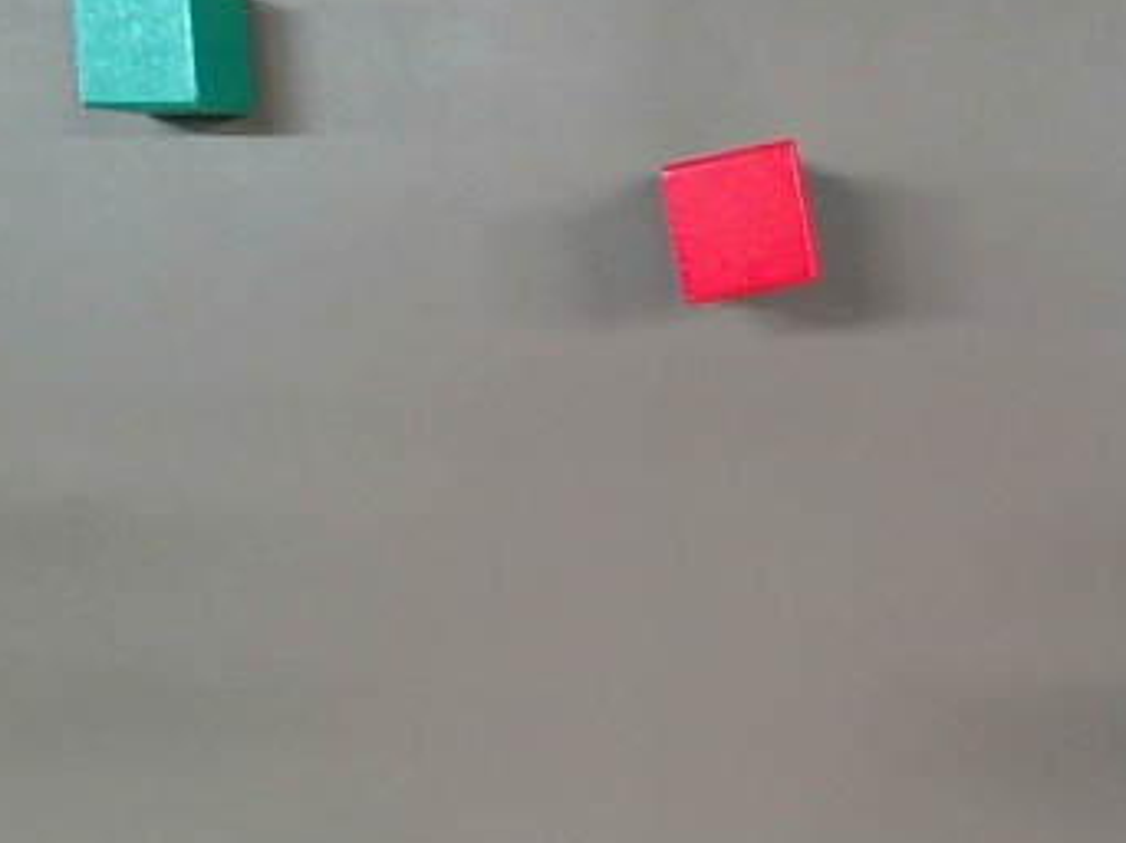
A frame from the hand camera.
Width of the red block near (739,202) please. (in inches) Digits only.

2.0

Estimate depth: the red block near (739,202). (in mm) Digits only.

458

